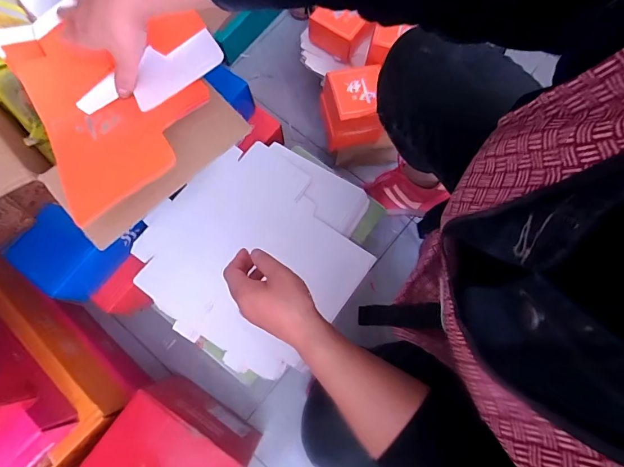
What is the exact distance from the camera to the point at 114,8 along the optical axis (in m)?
0.331

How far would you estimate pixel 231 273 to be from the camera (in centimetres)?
40.6

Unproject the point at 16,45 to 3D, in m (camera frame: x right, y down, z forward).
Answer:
(-0.343, -0.219, 0.444)

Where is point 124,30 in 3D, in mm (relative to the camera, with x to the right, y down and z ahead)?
(-170, -185, 346)

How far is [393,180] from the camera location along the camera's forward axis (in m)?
0.812

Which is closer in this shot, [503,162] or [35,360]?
[503,162]

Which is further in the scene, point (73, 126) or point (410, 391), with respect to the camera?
point (73, 126)

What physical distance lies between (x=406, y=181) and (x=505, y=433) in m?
0.608

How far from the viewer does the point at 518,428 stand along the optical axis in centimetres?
22.2

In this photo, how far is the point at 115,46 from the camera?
0.358m

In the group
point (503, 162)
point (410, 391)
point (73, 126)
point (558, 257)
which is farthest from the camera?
point (73, 126)

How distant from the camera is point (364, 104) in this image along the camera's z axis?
72.1 cm

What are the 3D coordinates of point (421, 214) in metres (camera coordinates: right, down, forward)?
(0.231, -0.041, 0.807)

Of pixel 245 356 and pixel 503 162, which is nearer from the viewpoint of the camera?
pixel 503 162

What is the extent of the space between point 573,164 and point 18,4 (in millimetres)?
627

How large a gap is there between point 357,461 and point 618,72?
0.374 m

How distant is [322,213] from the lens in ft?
2.177

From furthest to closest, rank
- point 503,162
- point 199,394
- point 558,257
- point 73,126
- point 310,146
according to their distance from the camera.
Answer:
1. point 310,146
2. point 199,394
3. point 73,126
4. point 503,162
5. point 558,257

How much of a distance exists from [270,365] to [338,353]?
0.292 m

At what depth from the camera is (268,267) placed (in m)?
0.391

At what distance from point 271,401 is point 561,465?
711 mm

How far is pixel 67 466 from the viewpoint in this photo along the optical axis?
24.58 inches

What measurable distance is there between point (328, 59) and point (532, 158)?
70.9 cm
